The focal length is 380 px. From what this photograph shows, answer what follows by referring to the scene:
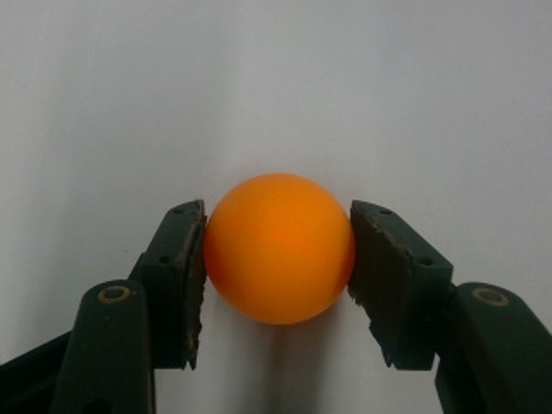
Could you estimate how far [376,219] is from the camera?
3.41 inches

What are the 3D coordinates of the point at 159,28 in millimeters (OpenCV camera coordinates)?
(-45, -69, 140)

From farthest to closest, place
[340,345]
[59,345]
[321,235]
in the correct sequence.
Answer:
[340,345], [321,235], [59,345]

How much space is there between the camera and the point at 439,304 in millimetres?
69

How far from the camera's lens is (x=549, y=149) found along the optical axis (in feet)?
0.432

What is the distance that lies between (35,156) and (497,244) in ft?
0.541

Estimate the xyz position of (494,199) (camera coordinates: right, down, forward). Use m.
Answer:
(0.072, -0.003, 0.129)

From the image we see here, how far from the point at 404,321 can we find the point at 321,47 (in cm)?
10.5

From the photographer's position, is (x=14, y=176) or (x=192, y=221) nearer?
(x=192, y=221)

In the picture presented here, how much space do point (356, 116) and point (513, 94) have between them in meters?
0.054

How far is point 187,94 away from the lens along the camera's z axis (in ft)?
0.447

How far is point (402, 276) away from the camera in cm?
7.0

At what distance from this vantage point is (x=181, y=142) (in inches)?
5.25

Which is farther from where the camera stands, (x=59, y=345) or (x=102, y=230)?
(x=102, y=230)

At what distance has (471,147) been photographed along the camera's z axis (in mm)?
132

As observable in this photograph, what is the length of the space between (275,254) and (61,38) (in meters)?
0.131

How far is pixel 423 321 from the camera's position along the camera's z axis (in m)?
0.070

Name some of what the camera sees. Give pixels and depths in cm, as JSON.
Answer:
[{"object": "orange ball", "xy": [278, 249], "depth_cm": 7.6}]
